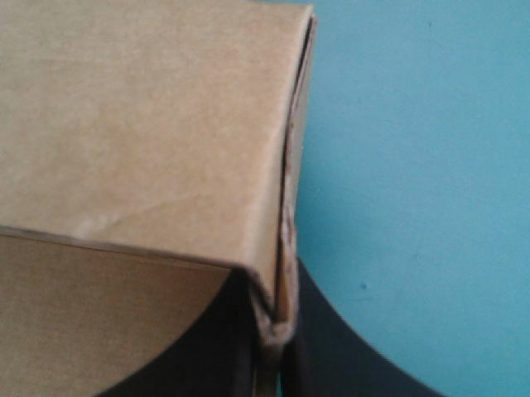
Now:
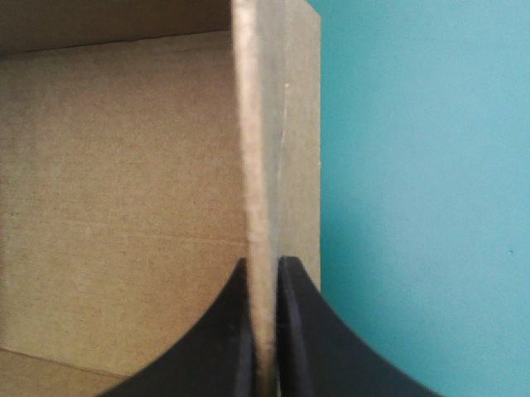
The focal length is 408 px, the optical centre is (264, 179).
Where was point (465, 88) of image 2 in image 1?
out of view
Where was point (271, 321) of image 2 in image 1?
moved
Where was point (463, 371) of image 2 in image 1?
[355, 143]
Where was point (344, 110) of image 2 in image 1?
out of view
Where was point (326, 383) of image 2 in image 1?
on the gripper
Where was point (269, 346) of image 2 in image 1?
moved
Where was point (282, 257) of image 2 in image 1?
moved
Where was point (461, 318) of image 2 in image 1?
[361, 91]
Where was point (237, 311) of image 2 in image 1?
on the gripper
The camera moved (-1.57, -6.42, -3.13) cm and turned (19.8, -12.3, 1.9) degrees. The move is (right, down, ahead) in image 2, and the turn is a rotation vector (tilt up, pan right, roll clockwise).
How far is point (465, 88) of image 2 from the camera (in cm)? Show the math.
In image 1: out of view, so can't triangulate
Estimated depth ≈ 33.1 cm
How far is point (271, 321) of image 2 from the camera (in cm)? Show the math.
In image 1: it moved, so can't triangulate
Estimated depth ≈ 9.0 cm
